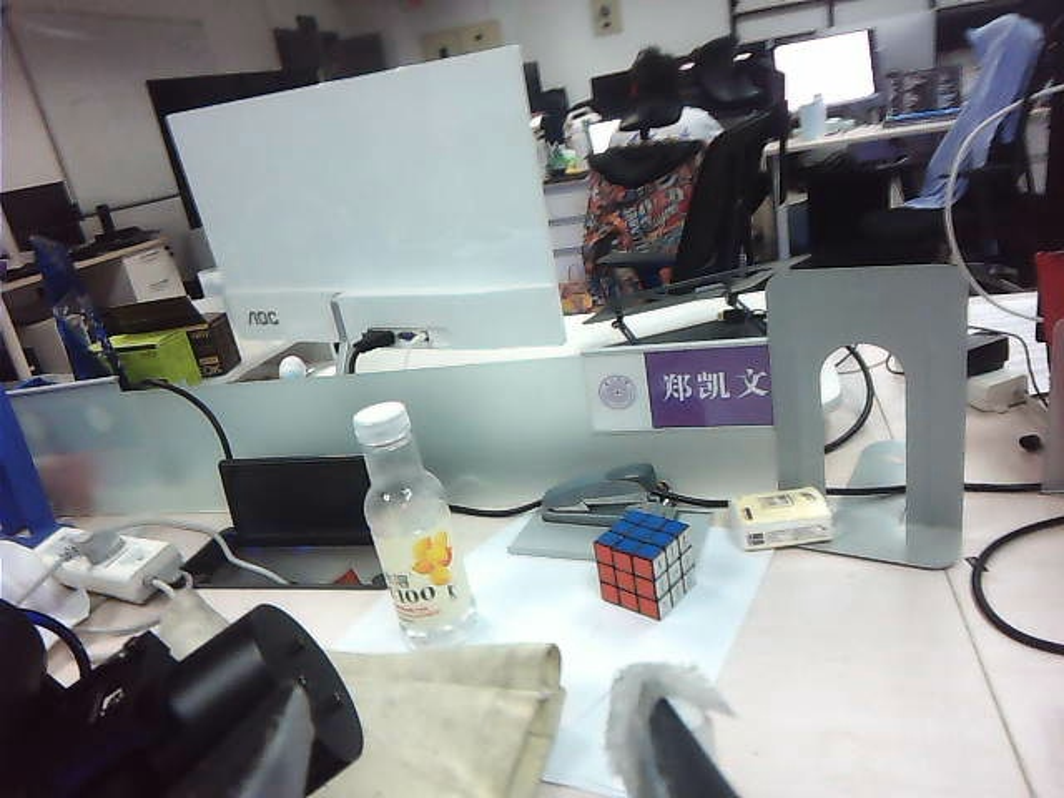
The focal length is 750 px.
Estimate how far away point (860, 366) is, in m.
0.958
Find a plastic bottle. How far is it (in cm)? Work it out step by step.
Pixel: (413, 551)
Endpoints: (373, 406), (446, 636)
Span in pixels = sqrt((446 - 373)**2 + (636 - 406)**2) = 241 px
Actual span ~ 19.5 cm
Depth = focal length * actual span / span in pixels = 750 * 19.5 / 241 = 60.7 cm
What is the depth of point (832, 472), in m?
0.769
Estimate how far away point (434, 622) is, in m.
0.604
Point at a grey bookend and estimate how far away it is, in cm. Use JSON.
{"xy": [873, 418], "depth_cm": 86.5}
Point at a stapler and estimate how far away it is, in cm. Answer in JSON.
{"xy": [599, 496], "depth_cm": 73.6}
